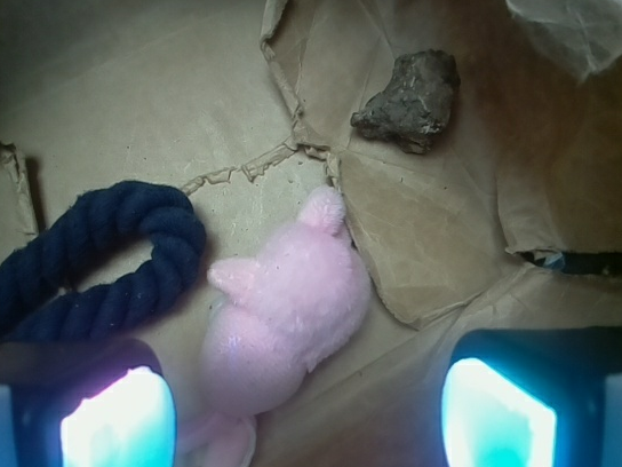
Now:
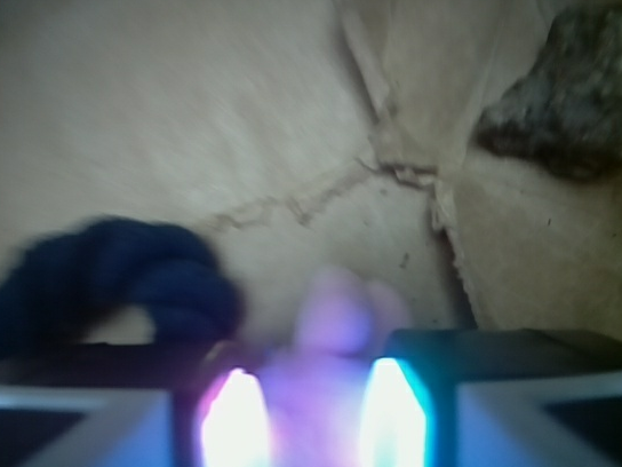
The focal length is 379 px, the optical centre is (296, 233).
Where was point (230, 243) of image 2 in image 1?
[208, 193]
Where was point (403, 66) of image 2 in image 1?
[307, 91]
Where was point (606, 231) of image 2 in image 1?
[439, 186]
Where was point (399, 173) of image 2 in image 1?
[307, 150]
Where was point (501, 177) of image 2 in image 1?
[370, 154]
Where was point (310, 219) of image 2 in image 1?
[256, 179]
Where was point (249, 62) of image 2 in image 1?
[221, 89]
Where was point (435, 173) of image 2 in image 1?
[328, 150]
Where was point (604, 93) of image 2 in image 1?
[404, 99]
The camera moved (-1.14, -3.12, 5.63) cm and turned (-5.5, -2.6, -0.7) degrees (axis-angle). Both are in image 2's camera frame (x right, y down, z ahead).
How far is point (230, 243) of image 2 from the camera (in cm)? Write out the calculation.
Same point in image 1: (208, 193)
Lens distortion: small
Without the rotation = (208, 193) rotated by (5.5, 2.6, 0.7) degrees = (226, 155)
Disparity in y = 155 - 243 = -88 px
Pixels from centre = 155 - 233 = -78 px
Depth = (focal length * move down - pixels from centre * move ahead) / disparity = (379 * (-3.12) - (-78) * 5.63) / (-88) = (-1182.48 - (-439.14)) / (-88) = -743.34 / (-88) = 8.4 cm
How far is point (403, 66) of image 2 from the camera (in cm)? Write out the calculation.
Same point in image 1: (307, 91)
Lens distortion: small
Without the rotation = (307, 91) rotated by (5.5, 2.6, 0.7) degrees = (327, 48)
Disparity in x = 327 - 403 = -76 px
Pixels from centre = 327 - 296 = 31 px
Depth = (focal length * move right - pixels from centre * move ahead) / disparity = (379 * (-1.14) - 31 * 5.63) / (-76) = (-432.06 - 174.53) / (-76) = -606.59 / (-76) = 8.0 cm
